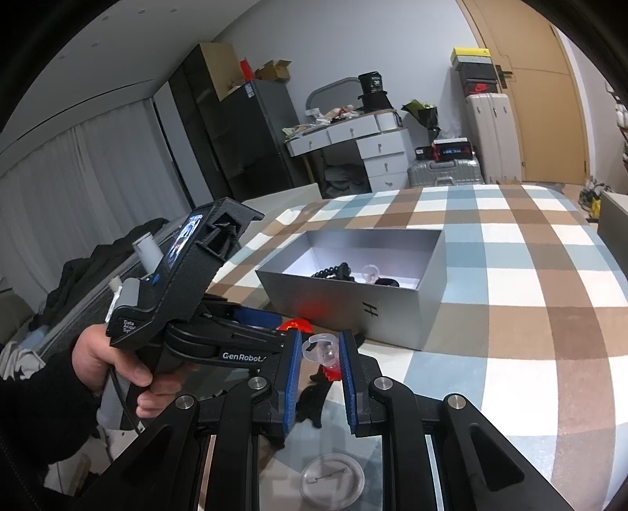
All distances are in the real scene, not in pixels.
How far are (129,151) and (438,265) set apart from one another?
3.801m

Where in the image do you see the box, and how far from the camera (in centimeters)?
(353,311), 20.2 centimeters

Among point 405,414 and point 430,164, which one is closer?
point 405,414

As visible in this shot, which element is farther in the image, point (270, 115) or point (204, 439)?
point (270, 115)

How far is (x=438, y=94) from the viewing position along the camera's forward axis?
4.580ft

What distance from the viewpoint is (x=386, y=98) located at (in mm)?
1380

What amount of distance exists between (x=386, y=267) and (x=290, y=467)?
0.747 feet

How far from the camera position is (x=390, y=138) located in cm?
146.4

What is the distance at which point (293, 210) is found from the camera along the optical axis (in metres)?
0.655

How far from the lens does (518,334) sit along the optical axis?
5.87 inches

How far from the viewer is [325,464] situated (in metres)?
0.125

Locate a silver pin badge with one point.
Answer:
[332, 486]

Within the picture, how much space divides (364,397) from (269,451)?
0.416ft

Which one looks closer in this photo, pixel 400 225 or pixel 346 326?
pixel 346 326

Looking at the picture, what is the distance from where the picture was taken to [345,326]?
22.2 centimetres

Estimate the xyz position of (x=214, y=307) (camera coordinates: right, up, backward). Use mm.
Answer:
(-99, -32, -209)

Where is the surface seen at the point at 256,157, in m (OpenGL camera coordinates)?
(-0.610, 1.090, -2.054)

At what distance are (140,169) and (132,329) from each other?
3.650 metres

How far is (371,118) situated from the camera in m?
1.415
